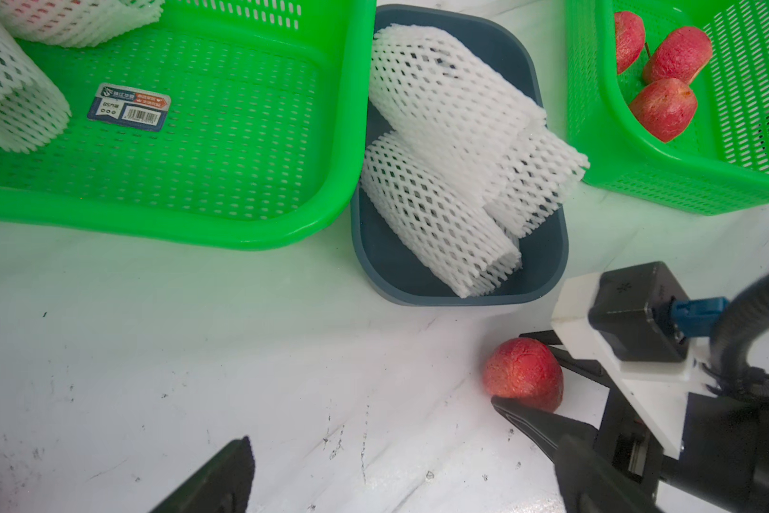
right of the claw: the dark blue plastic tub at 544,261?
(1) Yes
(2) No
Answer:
1
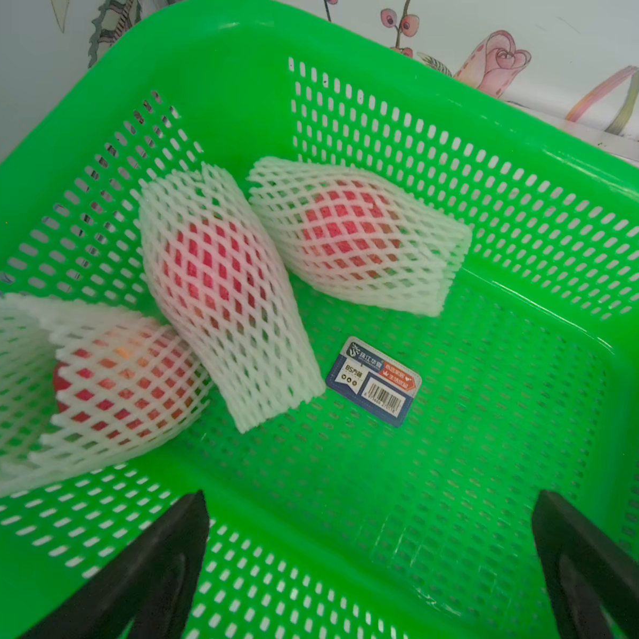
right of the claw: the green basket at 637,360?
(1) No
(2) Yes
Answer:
2
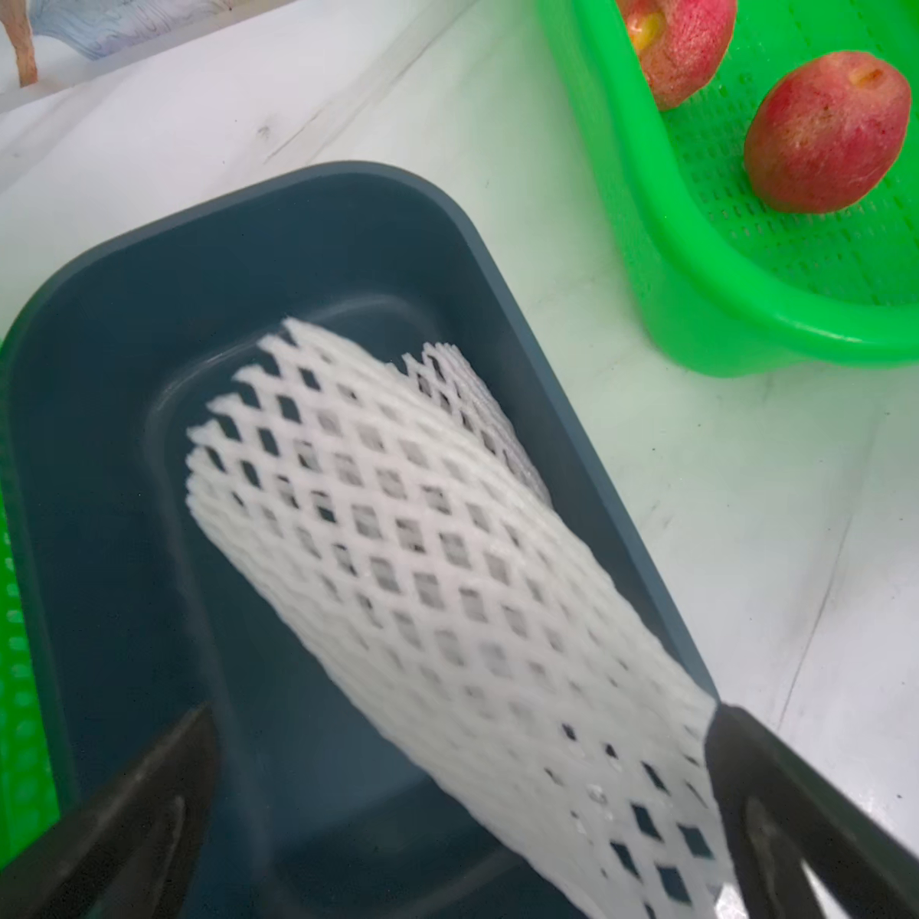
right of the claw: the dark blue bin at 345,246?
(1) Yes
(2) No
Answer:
2
